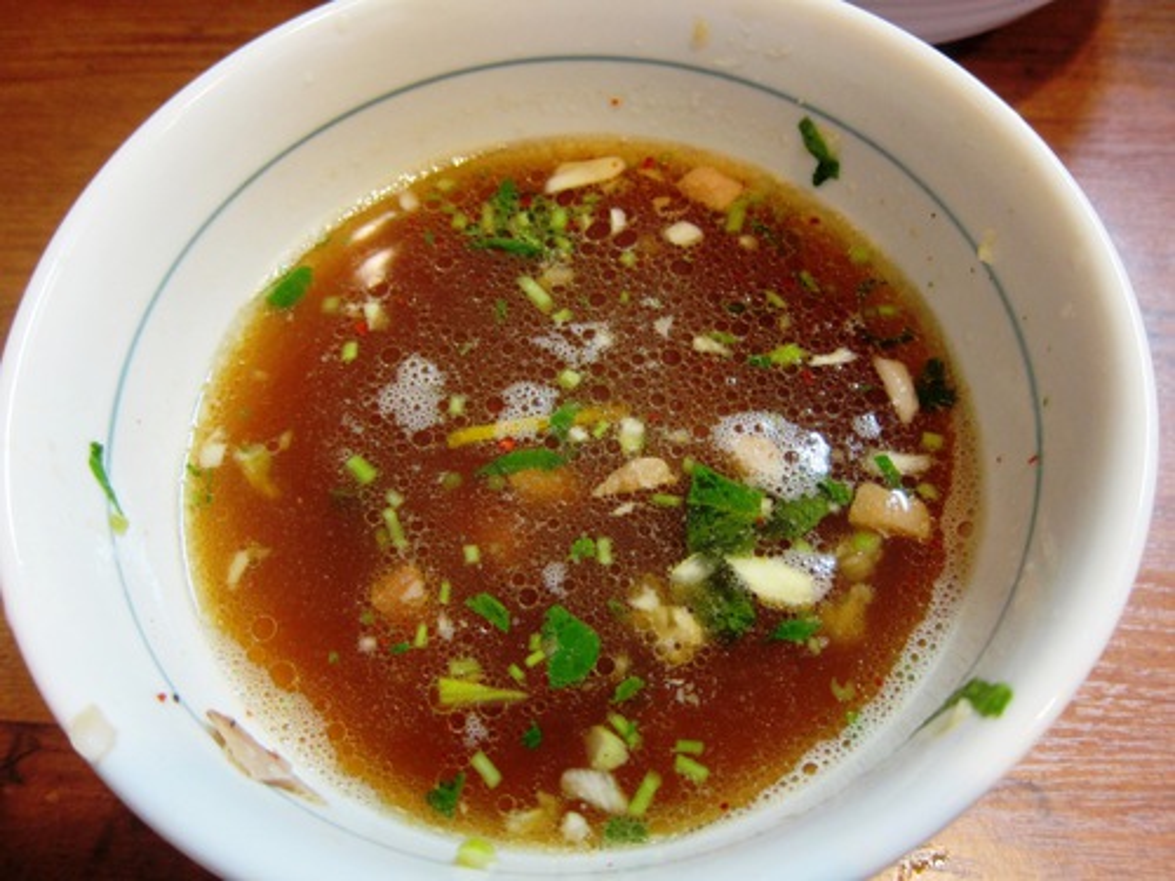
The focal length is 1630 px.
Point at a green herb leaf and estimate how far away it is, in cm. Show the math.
Position in the image: (522, 461)
Edge pixels: (478, 471), (562, 456)
Size in the image = √((562 − 478)² + (471 − 456)²) = 85 px
Actual size ≈ 1.4 cm
Depth = focal length × actual size / size in the image = 1630 × 1.4 / 85 = 26.8 cm
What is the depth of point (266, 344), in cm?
27.9
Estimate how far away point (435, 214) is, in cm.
29.2
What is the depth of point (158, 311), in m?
0.254
